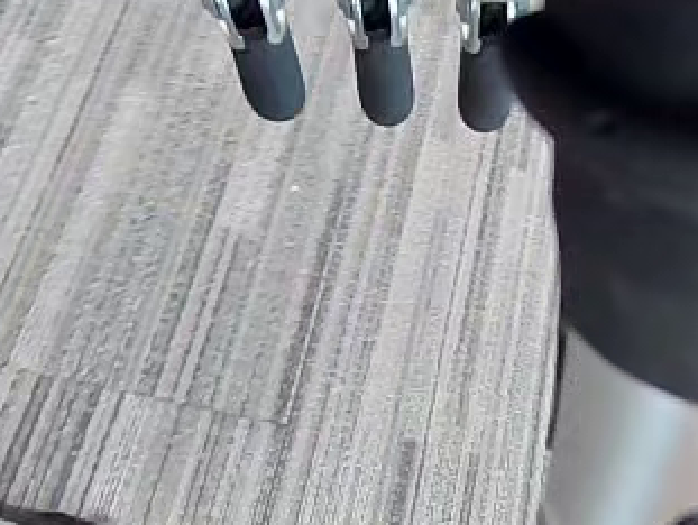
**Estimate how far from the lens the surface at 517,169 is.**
About 75.9 centimeters.

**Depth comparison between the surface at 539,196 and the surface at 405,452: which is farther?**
The surface at 539,196, it's more distant.

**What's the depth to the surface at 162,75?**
It's 64.6 centimeters away.

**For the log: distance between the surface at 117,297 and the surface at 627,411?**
Close to 56.9 centimeters.

